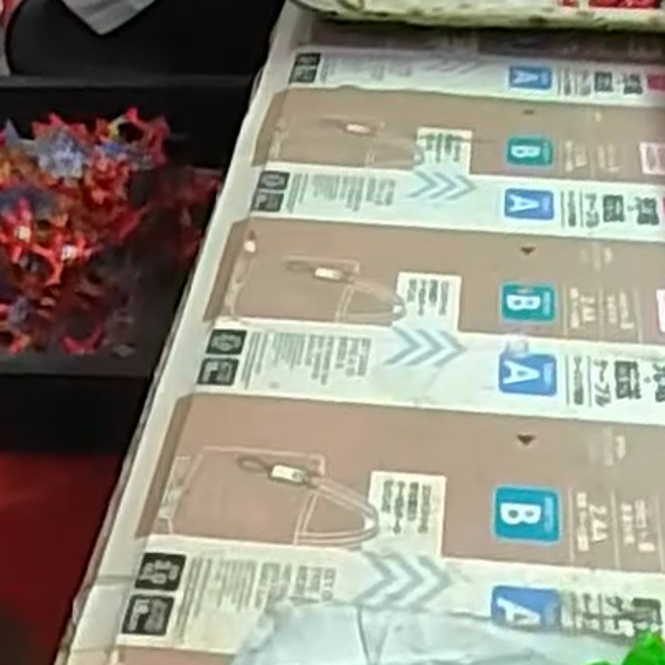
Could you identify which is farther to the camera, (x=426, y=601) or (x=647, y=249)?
(x=647, y=249)

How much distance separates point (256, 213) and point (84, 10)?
0.739 m

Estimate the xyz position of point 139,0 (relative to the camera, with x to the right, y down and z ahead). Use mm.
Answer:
(-182, -314, 1085)

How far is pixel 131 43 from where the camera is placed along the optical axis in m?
1.130

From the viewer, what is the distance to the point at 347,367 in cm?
39.7

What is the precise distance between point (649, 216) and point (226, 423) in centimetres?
19.1

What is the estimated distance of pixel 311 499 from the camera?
0.356 metres

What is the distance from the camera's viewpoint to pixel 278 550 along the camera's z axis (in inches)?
13.45

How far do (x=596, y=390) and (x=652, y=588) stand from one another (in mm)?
79

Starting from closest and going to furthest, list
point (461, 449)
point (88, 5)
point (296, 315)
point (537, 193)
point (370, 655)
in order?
point (370, 655), point (461, 449), point (296, 315), point (537, 193), point (88, 5)

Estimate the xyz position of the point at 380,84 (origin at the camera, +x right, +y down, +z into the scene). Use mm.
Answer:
(22, -115, 526)

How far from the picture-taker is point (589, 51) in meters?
0.535

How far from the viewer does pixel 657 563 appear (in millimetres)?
334

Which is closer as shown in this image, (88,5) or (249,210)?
(249,210)

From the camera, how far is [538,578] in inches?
13.05

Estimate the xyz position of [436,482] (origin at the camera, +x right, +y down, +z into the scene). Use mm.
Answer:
(32, 47, 356)

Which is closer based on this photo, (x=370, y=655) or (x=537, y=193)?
(x=370, y=655)

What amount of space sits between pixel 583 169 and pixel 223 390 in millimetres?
187

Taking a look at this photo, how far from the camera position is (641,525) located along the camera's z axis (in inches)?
13.53

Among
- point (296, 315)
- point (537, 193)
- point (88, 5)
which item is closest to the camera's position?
point (296, 315)

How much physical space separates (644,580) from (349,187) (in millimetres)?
209

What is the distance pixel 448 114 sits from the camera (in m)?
0.505

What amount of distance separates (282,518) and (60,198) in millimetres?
482
